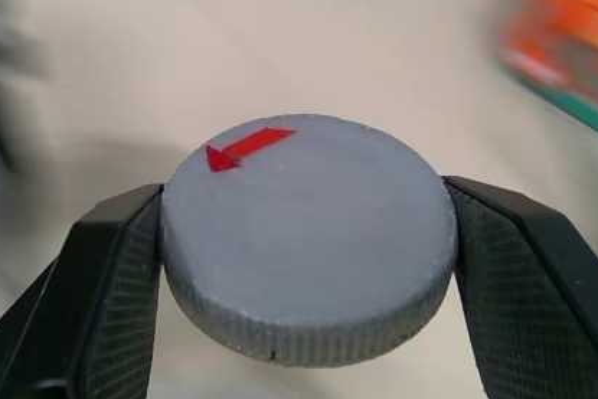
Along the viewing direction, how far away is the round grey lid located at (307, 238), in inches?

Approximately 3.5 in.

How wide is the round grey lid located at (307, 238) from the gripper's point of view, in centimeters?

Close to 4.6 cm.

